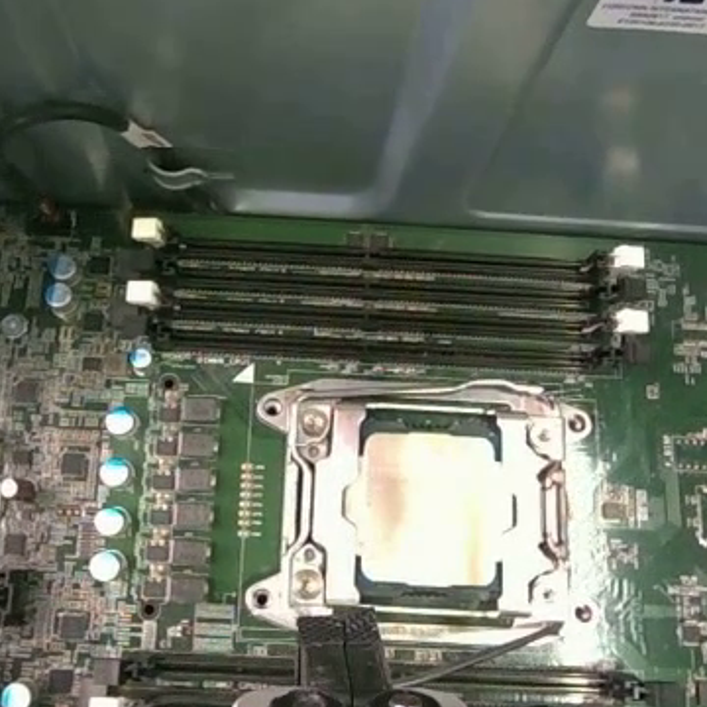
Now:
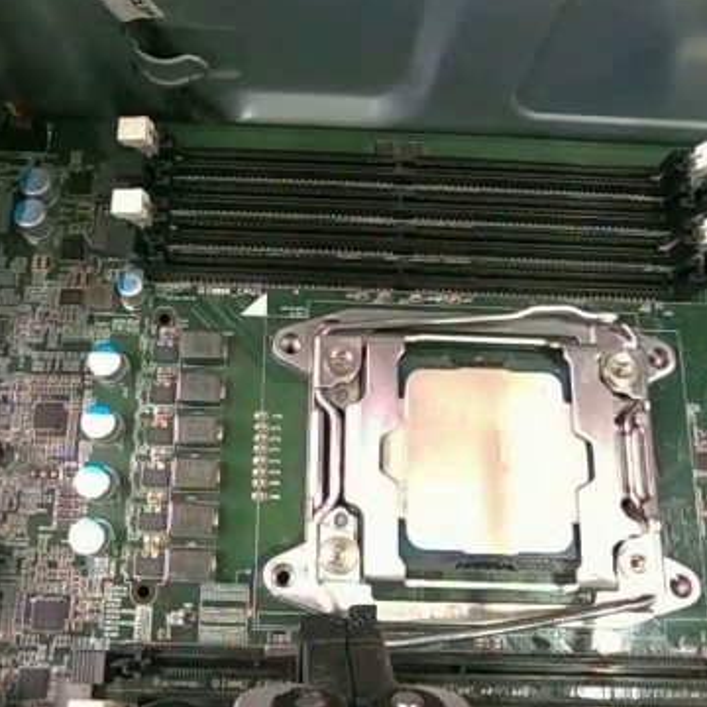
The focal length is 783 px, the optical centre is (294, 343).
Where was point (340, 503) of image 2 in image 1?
[309, 541]
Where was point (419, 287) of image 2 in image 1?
[380, 360]
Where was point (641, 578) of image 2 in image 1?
[550, 607]
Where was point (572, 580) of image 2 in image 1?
[494, 607]
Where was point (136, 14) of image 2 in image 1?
[149, 144]
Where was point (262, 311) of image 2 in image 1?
[249, 378]
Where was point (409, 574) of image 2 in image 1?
[363, 600]
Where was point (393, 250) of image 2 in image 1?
[360, 328]
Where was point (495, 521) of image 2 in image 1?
[435, 558]
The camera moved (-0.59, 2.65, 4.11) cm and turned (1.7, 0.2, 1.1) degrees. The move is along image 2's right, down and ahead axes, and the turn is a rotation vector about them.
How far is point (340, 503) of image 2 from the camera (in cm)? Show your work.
Same point in image 1: (309, 541)
Lens distortion: small
Corrected for the turn = (309, 541) rotated by (-1.7, -0.2, -1.1) degrees = (310, 566)
Disparity in y = 566 - 503 = 63 px
Pixels from centre = 566 - 343 = 223 px
Depth = (focal length * move down - pixels from centre * move ahead) / disparity = (783 * 2.65 - 223 * 4.11) / 63 = (2074.95 - 916.53) / 63 = 1158.42 / 63 = 18.4 cm
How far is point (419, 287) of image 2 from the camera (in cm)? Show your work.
Same point in image 1: (380, 360)
Lens distortion: small
Corrected for the turn = (380, 360) rotated by (-1.7, -0.2, -1.1) degrees = (378, 382)
Disparity in y = 382 - 287 = 95 px
Pixels from centre = 382 - 343 = 39 px
Depth = (focal length * move down - pixels from centre * move ahead) / disparity = (783 * 2.65 - 39 * 4.11) / 95 = (2074.95 - 160.29) / 95 = 1914.66 / 95 = 20.2 cm
